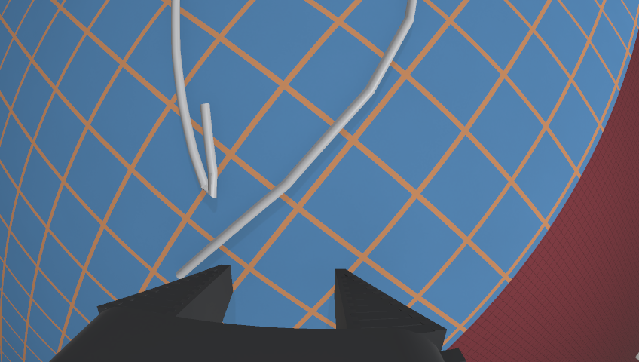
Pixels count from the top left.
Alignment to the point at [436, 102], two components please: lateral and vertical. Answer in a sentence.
Getting the TCP in line with the point at [436, 102] takes 0.062 meters right and 0.071 meters up.
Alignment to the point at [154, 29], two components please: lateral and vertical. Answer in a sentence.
Getting the TCP in line with the point at [154, 29] takes 0.056 meters left and 0.106 meters up.
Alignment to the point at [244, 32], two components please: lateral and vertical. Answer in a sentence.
Getting the TCP in line with the point at [244, 32] takes 0.014 meters left and 0.099 meters up.
